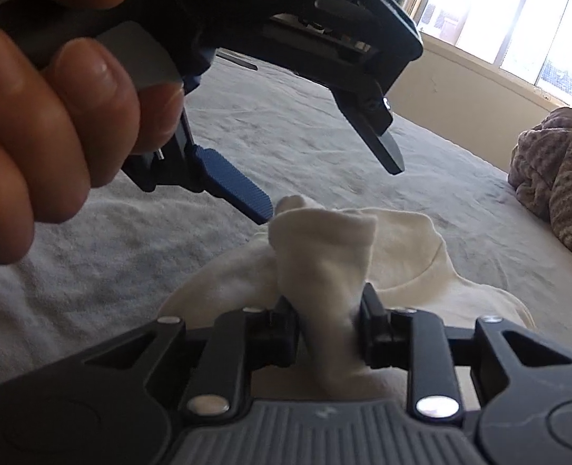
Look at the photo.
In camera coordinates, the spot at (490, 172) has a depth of 112.9 cm.
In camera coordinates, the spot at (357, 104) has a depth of 13.2 cm.
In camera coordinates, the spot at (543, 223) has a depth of 77.9 cm.
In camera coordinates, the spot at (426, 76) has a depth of 236.2 cm.
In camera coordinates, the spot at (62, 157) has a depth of 7.3 cm.
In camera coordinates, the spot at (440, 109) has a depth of 236.5 cm.
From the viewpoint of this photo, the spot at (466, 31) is 226.1 cm away.
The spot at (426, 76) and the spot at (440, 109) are 25.2 cm apart.
